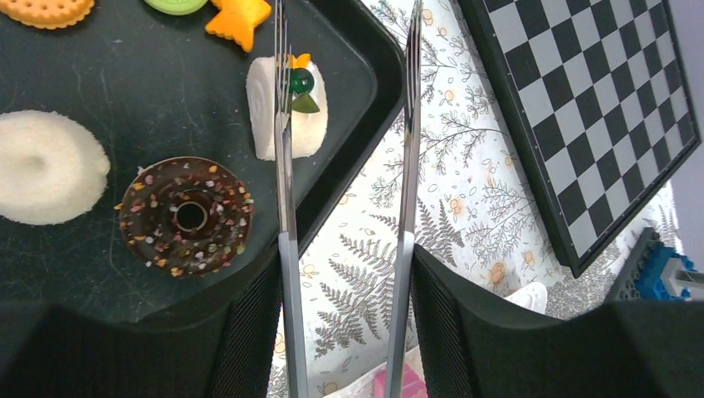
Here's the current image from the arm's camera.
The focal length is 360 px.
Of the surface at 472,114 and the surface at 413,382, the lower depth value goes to the surface at 413,382.
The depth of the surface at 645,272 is 16.6 inches.
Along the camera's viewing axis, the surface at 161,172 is 7.3 inches out.
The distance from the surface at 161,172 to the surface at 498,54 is 11.1 inches.
